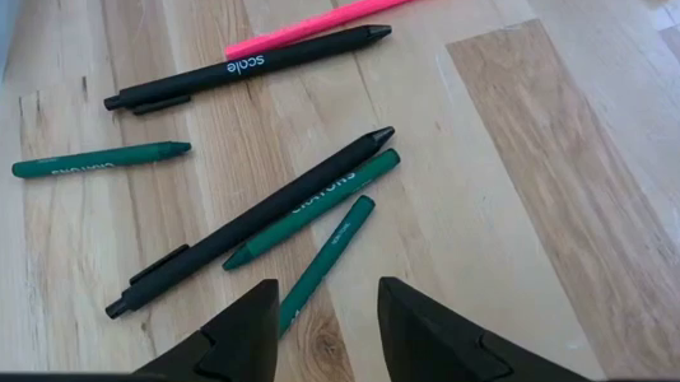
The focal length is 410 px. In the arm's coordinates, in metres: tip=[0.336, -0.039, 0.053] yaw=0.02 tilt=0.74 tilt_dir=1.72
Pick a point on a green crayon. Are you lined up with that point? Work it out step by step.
Green crayon: at (322, 264)
Where the gripper would land if lowered straight down: (338, 330)
Error right in the picture ≈ -0.004 m
Error up in the picture ≈ 0.026 m
Picture right, in the arm's axes = (cos(yaw), sin(yaw)) = (cos(0.02), sin(0.02)) = (1.000, 0.020)
Picture up, in the arm's axes = (-sin(yaw), cos(yaw)) = (-0.020, 1.000)
Move = error right × picture right + error up × picture up = -0.004 × (1.000, 0.020) + 0.026 × (-0.020, 1.000) = (-0.005, 0.026) m
Goal = tip + move = (0.336, -0.039) + (-0.005, 0.026) = (0.331, -0.013) m
Distance to move = √((-0.005)² + 0.026²) = 0.026 m
Lined up (within 0.02 m)? 0.026 ≥ 0.02, so no
